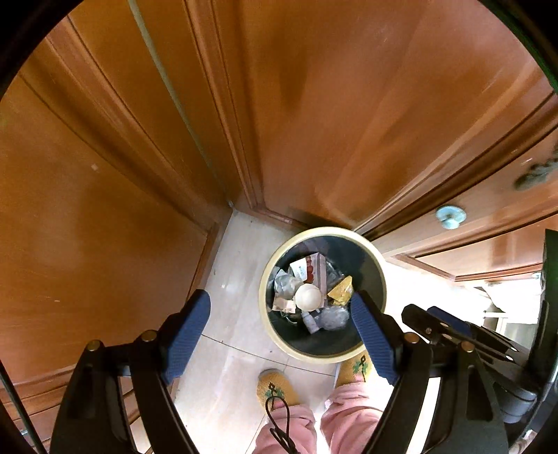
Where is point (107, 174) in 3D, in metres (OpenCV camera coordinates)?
(-0.147, -0.053, 0.136)

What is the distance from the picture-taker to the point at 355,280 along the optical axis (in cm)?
45.6

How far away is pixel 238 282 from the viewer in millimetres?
548

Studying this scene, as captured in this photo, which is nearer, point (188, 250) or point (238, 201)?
point (188, 250)

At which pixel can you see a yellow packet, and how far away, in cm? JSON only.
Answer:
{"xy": [341, 287], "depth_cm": 46.7}

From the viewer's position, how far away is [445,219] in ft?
0.638

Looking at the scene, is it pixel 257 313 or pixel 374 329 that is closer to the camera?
pixel 374 329

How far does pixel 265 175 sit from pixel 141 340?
29.0 centimetres

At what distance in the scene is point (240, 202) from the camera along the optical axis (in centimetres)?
49.4

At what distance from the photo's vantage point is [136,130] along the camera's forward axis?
0.151 metres

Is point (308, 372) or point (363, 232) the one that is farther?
point (308, 372)

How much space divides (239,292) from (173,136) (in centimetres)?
42.5

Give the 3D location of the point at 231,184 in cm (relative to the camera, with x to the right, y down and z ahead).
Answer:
(-9.1, -10.2, 40.8)

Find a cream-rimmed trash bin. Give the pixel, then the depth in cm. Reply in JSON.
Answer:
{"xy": [378, 279], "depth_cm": 37.0}

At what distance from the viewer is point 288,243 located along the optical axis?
365mm

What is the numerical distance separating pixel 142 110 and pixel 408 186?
279 millimetres

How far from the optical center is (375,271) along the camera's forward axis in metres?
0.376

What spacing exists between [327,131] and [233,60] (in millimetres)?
106

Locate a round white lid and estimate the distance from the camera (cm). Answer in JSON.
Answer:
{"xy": [308, 297], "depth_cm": 46.5}

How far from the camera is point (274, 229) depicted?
57.6cm
